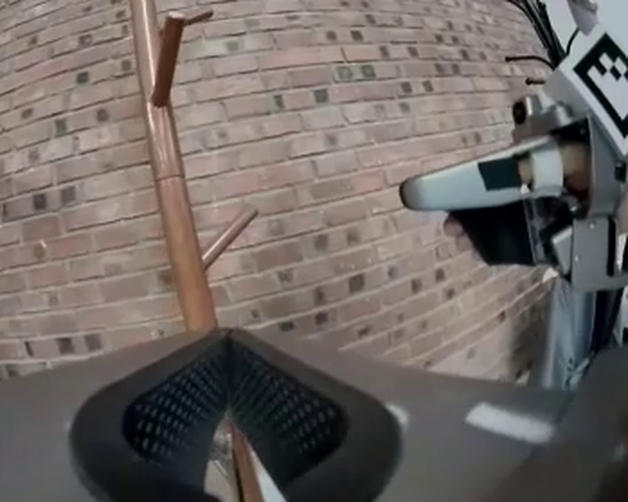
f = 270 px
Depth reading at the surface at <184, 45>? Answer in millimetres. -> 479 millimeters
Please report the distance between the lens and the rack at pixel <162, 141>. Answer in millimetres. -> 214 millimeters
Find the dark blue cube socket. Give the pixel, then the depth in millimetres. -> This image doesn't seem to have a dark blue cube socket in it.
Check if the surface at <474, 117> is closer to camera than the surface at <110, 134>. Reply YES or NO. -> NO
